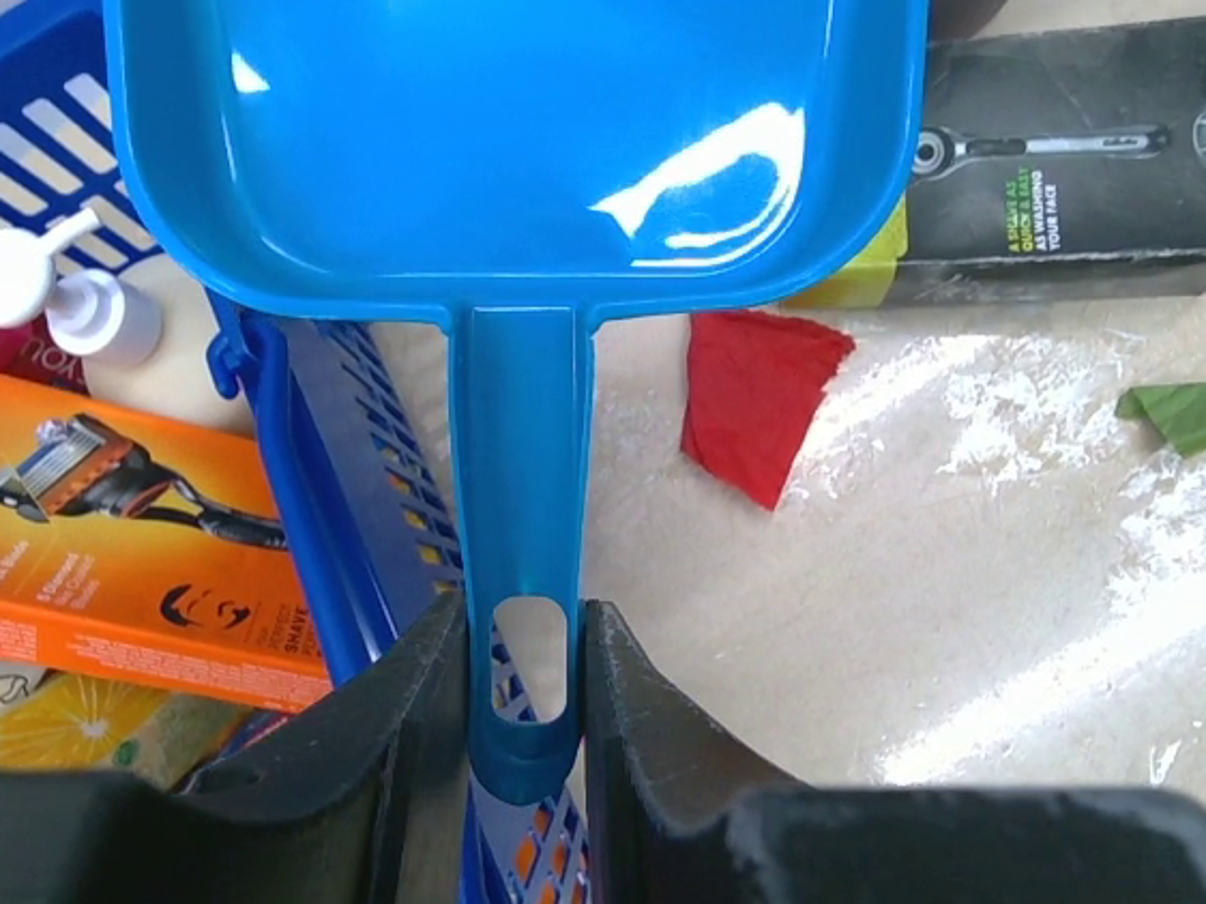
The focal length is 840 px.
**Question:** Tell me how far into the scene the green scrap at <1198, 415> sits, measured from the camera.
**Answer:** 344 millimetres, roughly.

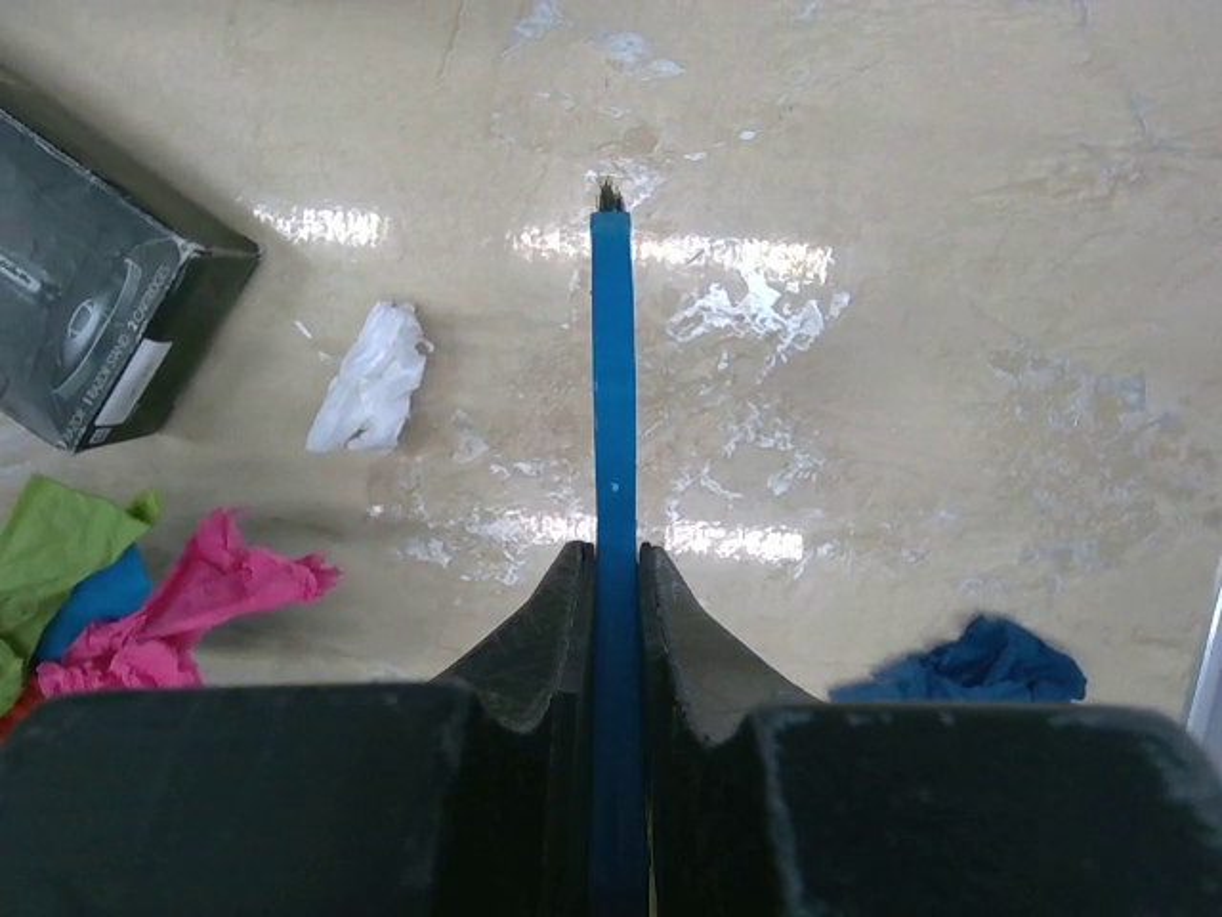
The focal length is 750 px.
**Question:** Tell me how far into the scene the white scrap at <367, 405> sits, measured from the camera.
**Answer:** 316 millimetres, roughly.

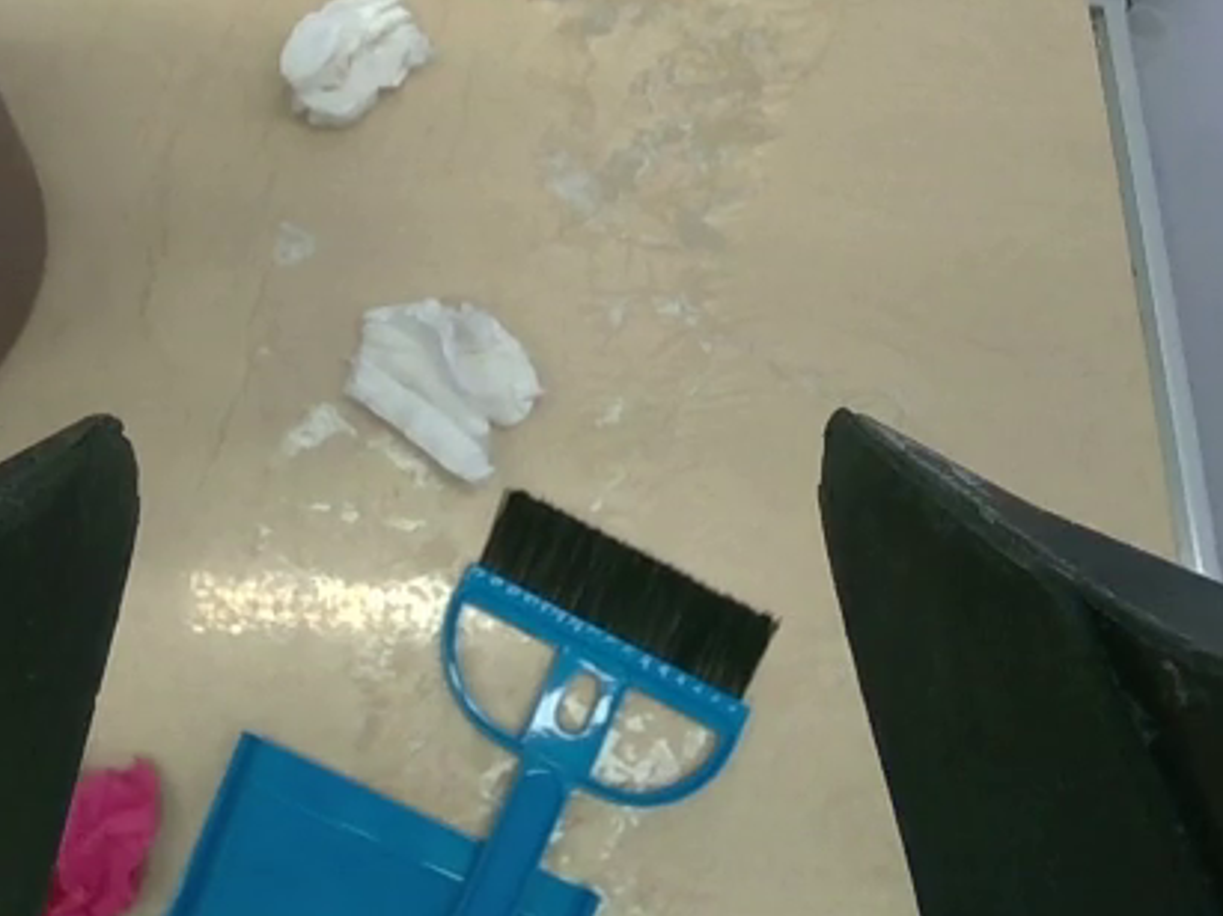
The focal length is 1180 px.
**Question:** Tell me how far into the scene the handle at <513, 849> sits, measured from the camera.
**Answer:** 380 millimetres, roughly.

